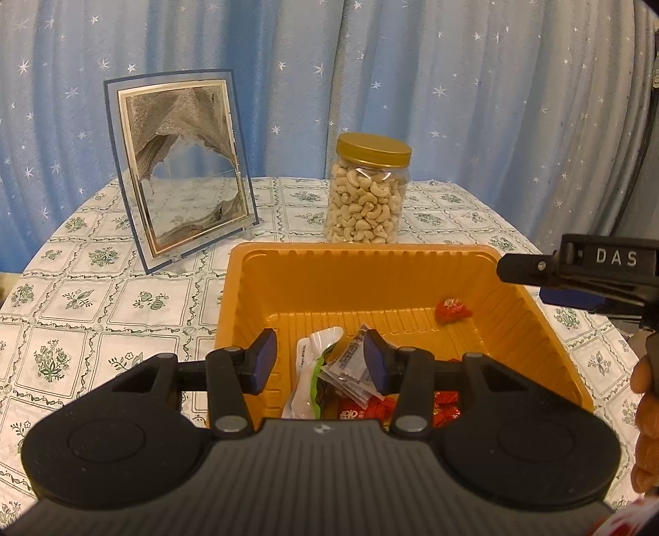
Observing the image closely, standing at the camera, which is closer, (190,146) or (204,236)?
(190,146)

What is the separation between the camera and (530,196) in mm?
741

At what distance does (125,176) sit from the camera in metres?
0.262

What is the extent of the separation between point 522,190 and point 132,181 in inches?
37.13

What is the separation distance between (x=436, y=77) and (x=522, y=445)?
0.709m

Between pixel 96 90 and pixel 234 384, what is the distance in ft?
2.251

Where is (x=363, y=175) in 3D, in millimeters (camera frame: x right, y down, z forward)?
(49, -98, 342)

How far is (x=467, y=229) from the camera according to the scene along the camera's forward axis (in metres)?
0.478

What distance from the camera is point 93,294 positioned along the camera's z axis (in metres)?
0.275

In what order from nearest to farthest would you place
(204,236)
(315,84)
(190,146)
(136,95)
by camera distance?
(136,95)
(190,146)
(204,236)
(315,84)

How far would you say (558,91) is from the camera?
552 mm

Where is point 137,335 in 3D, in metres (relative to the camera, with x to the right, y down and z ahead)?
(-0.173, 0.069, 0.246)

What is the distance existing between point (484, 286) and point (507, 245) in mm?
212

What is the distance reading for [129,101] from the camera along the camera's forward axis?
0.795 feet

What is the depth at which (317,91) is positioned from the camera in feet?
1.715

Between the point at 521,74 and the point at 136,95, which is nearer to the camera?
the point at 136,95

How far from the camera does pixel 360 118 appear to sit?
24.18 inches
